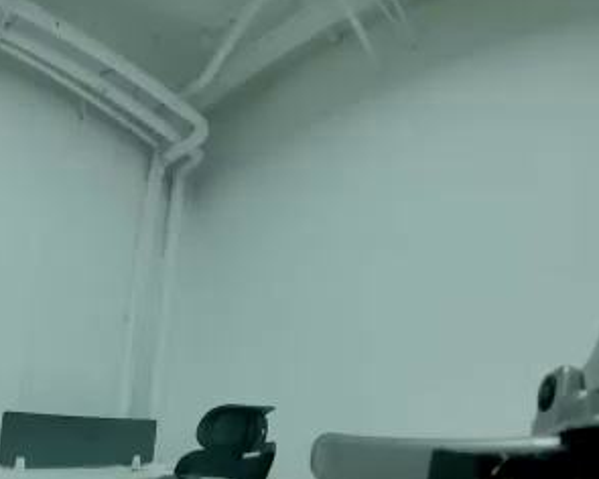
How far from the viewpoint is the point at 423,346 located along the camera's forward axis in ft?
4.055

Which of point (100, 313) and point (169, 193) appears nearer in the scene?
point (100, 313)

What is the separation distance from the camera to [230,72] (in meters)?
2.256

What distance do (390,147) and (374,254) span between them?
601 mm

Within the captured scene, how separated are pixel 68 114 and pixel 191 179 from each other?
1043 mm

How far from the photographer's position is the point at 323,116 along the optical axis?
203.8 cm

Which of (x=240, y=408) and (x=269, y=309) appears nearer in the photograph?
(x=240, y=408)

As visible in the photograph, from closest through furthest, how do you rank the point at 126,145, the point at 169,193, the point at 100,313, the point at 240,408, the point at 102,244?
1. the point at 240,408
2. the point at 100,313
3. the point at 102,244
4. the point at 126,145
5. the point at 169,193

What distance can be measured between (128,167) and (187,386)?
57.90 inches

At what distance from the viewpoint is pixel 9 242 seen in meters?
1.023

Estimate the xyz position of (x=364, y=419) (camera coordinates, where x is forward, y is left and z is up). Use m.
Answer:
(1.176, -0.310, -0.705)

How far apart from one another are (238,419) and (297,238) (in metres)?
1.025

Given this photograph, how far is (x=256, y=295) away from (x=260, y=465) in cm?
88.6

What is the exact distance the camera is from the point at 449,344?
1203 mm

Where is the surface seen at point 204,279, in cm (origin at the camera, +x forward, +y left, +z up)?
(187.4, 58.5, -23.5)

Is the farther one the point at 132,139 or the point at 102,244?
the point at 132,139

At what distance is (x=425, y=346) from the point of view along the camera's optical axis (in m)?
1.234

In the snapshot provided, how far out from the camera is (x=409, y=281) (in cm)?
138.2

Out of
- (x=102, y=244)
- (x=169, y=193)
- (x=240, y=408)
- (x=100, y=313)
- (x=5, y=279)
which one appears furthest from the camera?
(x=169, y=193)

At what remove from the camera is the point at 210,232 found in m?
2.036

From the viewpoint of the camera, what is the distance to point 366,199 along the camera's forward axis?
1642 millimetres

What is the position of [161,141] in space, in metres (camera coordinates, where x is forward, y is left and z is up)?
(2.042, 0.899, 0.729)

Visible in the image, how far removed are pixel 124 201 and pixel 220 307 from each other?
890 millimetres
